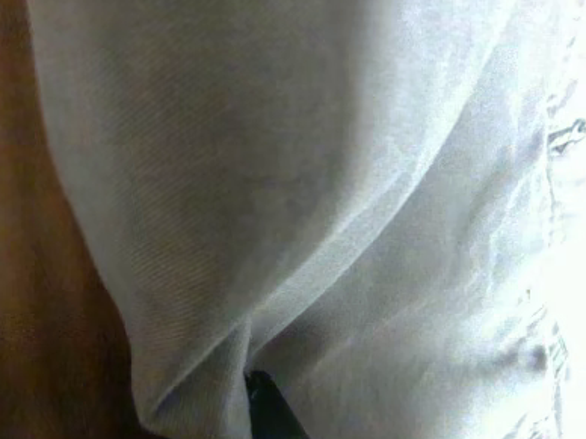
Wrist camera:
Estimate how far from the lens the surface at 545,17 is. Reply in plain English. The depth of the surface at 545,17 is 18.3 centimeters.
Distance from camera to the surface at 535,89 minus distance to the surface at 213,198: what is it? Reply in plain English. Behind the surface at 213,198, at a greater camera distance, sits the surface at 535,89, by 8.7 centimeters.
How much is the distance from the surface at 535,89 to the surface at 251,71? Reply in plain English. From the surface at 535,89 to the surface at 251,71 it is 12.7 centimeters.
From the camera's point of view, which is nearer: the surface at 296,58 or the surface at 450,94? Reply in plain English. Looking at the surface at 296,58 and the surface at 450,94, what sits nearer the lens is the surface at 296,58.
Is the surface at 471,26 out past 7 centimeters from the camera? Yep
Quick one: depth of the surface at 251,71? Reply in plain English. By my estimate, the surface at 251,71 is 9.9 centimeters from the camera.
